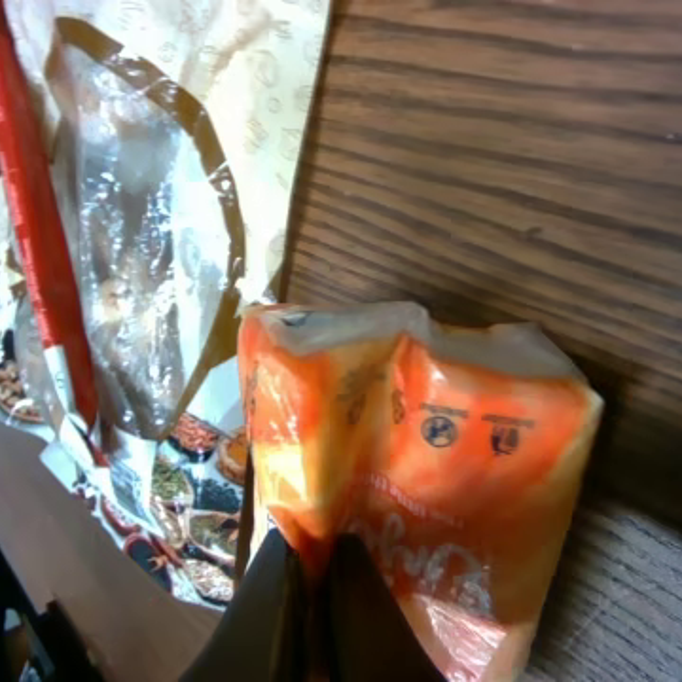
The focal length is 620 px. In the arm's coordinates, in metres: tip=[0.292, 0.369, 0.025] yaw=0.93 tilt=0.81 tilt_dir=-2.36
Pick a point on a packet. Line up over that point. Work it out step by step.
Packet: pixel (425, 419)
Where the gripper would land: (455, 482)
Error right in the image ≈ 0.010 m, after correcting for the viewing angle (in raw pixels, the point is left of the landing spot)
Error up in the image ≈ 0.025 m
Image right, in the arm's axes = (cos(yaw), sin(yaw)) = (cos(0.93), sin(0.93)) = (0.598, 0.802)
Image up, in the arm's axes = (-sin(yaw), cos(yaw)) = (-0.802, 0.598)
Move = error right × image right + error up × image up = 0.010 × (0.598, 0.802) + 0.025 × (-0.802, 0.598) = (-0.014, 0.023) m
New position = tip + move = (0.292, 0.369) + (-0.014, 0.023) = (0.278, 0.392) m
Distance to move = √((-0.014)² + 0.023²) = 0.027 m
Lined up to begin with (within 0.02 m)? 0.027 ≥ 0.02, so no
